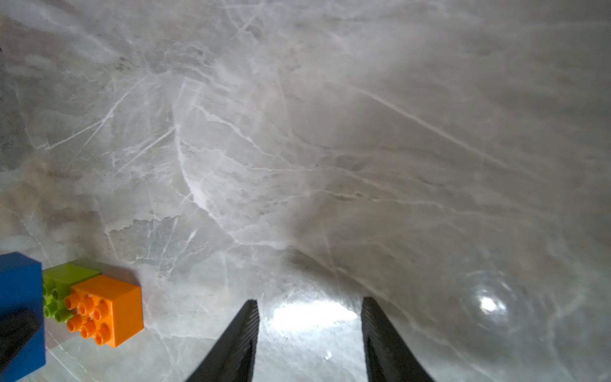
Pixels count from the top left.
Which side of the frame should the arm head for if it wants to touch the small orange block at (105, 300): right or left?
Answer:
Left.
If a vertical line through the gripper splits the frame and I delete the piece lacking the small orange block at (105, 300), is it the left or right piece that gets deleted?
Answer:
Right.
